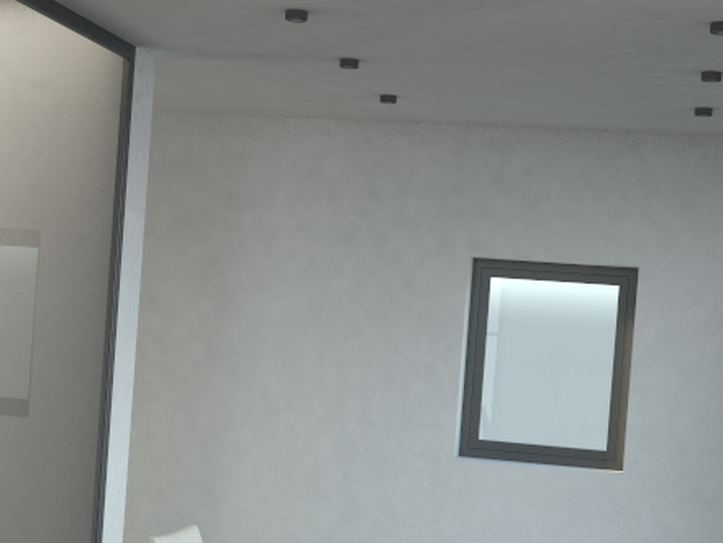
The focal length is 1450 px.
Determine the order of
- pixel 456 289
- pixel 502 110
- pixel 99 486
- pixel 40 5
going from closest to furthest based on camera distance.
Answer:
pixel 40 5
pixel 99 486
pixel 502 110
pixel 456 289

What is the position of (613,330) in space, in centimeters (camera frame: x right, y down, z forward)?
(137, 32, 790)

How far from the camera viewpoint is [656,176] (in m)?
7.69

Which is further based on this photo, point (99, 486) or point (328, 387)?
point (328, 387)

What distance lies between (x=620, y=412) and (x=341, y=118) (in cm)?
220

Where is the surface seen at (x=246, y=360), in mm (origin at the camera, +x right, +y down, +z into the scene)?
(-639, 494, 8077)

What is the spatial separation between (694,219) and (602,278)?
0.60 meters

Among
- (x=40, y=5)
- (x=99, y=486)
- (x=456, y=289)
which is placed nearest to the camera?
(x=40, y=5)

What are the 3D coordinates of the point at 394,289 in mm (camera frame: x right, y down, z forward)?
(178, 100, 7931)

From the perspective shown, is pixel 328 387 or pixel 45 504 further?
pixel 328 387

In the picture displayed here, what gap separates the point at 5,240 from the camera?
509 centimetres

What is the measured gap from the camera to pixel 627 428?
765 centimetres

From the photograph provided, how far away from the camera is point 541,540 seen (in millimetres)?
7710

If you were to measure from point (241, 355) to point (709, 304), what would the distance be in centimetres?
254

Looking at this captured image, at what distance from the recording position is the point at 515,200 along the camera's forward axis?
7827 mm

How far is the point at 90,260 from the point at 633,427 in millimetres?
3210

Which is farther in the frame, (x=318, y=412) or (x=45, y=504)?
(x=318, y=412)

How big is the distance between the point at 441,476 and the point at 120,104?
2.89m

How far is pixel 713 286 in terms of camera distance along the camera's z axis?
7601mm

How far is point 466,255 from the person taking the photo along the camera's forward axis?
7862 mm

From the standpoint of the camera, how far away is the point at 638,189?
770 centimetres

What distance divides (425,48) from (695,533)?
3230mm

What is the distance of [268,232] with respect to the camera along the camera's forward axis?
808cm
